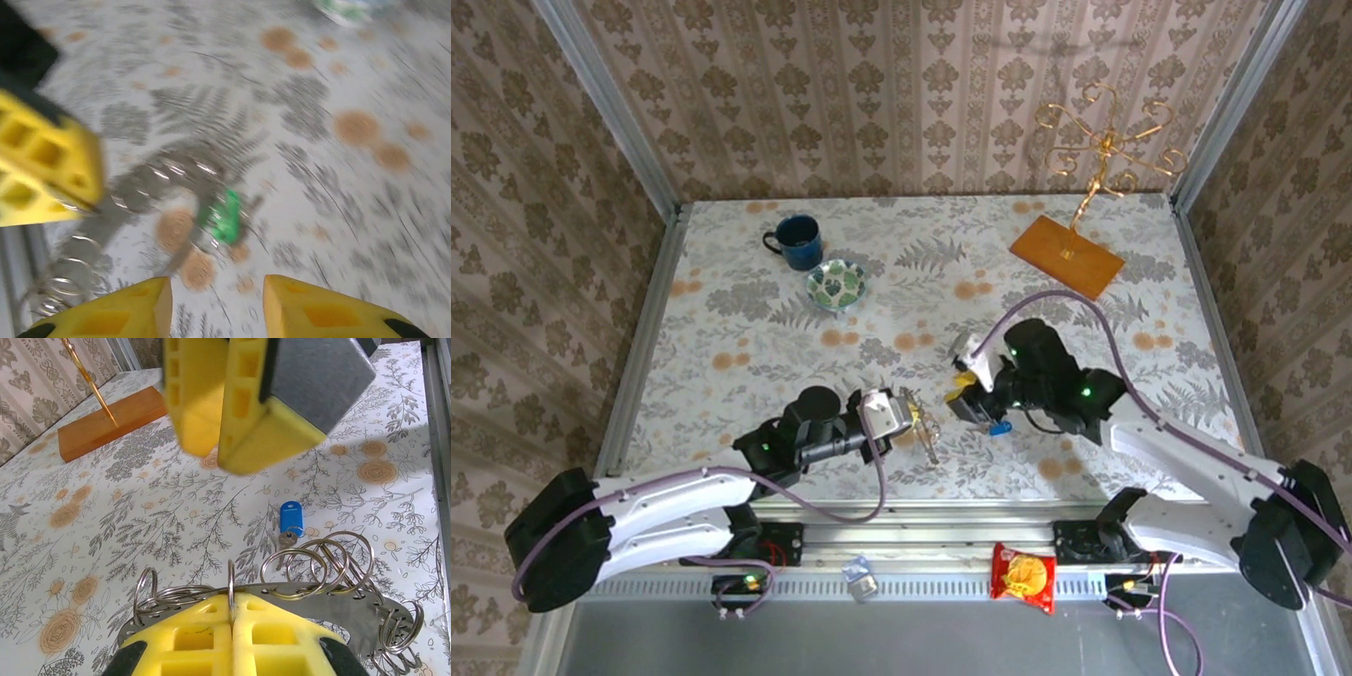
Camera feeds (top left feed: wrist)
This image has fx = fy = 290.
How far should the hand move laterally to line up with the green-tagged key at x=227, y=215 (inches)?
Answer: 0.4 to the right
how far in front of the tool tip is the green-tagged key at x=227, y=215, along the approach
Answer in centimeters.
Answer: 14.6
